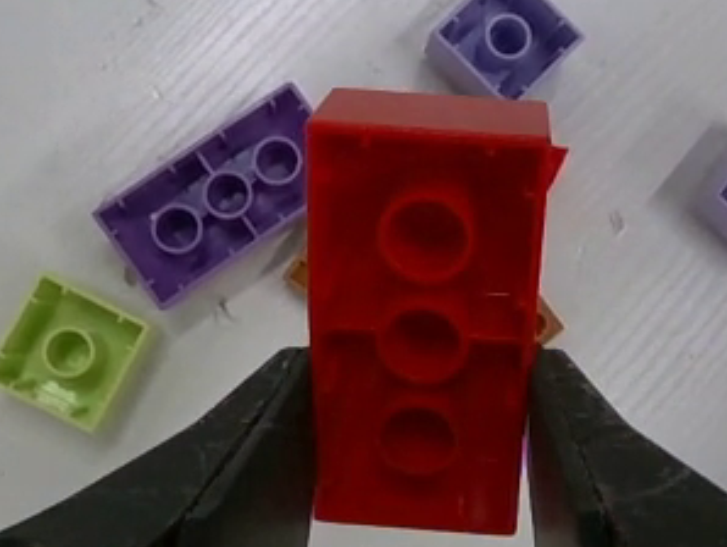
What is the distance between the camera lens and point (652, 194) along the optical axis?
288mm

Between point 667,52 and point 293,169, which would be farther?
point 667,52

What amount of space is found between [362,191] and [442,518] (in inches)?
2.12

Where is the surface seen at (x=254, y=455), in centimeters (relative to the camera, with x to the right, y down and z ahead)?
(-1.1, 1.9, 10.4)

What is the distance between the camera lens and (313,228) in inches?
5.02

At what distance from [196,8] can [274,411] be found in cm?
19.5

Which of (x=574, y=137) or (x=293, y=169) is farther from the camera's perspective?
(x=574, y=137)

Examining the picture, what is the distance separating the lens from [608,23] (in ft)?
0.953

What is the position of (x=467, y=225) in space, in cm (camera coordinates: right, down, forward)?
(1.4, -0.6, 12.3)

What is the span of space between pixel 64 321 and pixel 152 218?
0.035 m

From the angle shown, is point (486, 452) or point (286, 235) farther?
point (286, 235)

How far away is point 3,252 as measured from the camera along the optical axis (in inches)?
10.85

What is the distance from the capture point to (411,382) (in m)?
0.135

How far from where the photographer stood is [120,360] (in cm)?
25.6

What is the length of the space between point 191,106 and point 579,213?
0.119 meters

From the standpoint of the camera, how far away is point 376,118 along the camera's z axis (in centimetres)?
12.4

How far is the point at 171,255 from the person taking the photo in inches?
10.17

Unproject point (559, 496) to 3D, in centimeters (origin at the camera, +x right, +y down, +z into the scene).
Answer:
(1.8, 2.0, 8.6)

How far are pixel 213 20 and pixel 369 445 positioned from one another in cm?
18.0

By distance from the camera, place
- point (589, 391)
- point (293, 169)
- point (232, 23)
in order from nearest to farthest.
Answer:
point (589, 391)
point (293, 169)
point (232, 23)

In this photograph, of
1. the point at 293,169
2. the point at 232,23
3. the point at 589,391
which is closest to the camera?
the point at 589,391

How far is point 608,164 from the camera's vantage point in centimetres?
28.7
